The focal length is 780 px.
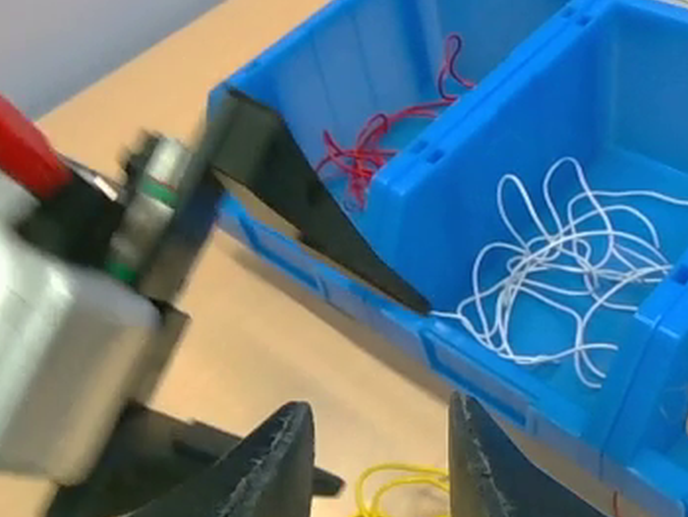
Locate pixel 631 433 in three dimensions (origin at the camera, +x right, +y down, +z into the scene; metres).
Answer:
(0.124, 0.075, 0.322)

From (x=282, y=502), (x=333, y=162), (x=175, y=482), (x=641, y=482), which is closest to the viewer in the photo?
(x=282, y=502)

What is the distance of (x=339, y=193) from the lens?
55.2cm

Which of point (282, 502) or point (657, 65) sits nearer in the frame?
point (282, 502)

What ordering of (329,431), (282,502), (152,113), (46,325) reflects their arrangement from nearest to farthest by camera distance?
(282,502), (46,325), (329,431), (152,113)

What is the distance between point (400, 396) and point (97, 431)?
29.2 centimetres

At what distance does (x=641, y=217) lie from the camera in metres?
0.464

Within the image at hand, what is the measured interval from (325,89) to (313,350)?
0.179 metres

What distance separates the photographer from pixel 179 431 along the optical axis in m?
0.252

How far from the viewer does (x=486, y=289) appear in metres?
0.465

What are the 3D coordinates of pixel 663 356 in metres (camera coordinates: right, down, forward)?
(0.130, 0.040, 0.305)

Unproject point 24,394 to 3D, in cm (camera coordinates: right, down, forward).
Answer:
(-5.8, 2.5, 14.5)

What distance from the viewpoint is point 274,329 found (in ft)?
1.629

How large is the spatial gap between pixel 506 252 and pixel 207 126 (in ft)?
0.977

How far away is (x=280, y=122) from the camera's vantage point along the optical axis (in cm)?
21.8

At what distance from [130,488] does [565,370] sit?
10.75 inches

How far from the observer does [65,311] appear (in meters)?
0.146

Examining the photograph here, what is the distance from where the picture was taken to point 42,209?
152 millimetres

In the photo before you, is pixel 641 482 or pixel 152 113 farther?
pixel 152 113

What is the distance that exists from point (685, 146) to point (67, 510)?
42.4cm

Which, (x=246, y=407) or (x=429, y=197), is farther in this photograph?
(x=246, y=407)

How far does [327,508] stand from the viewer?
1.334ft

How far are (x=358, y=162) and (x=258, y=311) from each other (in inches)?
5.34
